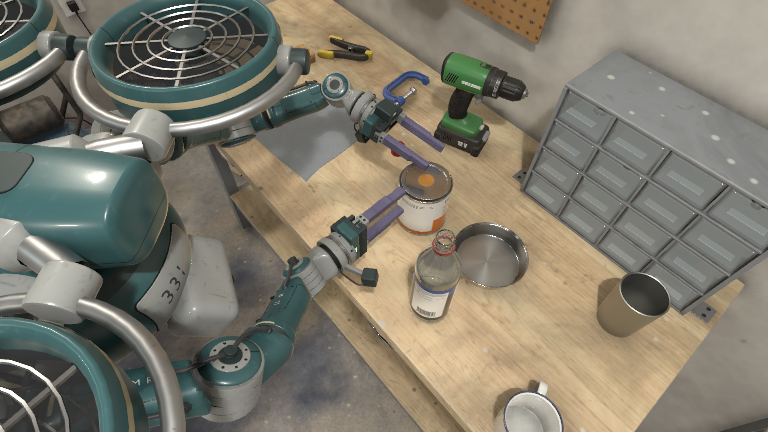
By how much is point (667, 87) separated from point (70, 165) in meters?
0.888

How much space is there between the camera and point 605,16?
2.704 feet

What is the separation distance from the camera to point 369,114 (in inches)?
33.39

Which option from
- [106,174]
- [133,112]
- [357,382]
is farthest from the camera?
[357,382]

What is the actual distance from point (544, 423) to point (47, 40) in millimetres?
912

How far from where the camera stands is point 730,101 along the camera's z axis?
74.0cm

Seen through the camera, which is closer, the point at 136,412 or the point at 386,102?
the point at 136,412

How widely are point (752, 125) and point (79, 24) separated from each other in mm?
2487

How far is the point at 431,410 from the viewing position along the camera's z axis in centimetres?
133.1

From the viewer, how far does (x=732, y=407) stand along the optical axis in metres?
1.085

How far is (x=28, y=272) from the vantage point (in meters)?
0.469

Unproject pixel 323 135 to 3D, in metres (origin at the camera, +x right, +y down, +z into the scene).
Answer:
(-0.152, -0.202, 1.107)

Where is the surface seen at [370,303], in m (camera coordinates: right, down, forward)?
(-0.026, 0.168, 0.846)

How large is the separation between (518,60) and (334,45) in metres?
0.573

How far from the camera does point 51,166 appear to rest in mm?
424

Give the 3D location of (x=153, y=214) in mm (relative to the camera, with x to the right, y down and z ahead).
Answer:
(-247, -2, 472)

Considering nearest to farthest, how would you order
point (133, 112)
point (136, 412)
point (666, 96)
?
point (136, 412) < point (133, 112) < point (666, 96)

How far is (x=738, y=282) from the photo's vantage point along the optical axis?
2.918 ft

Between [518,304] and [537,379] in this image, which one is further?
[518,304]

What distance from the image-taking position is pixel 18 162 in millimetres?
424

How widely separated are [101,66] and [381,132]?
0.461 metres

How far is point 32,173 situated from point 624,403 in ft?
2.914

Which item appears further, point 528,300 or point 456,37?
point 456,37
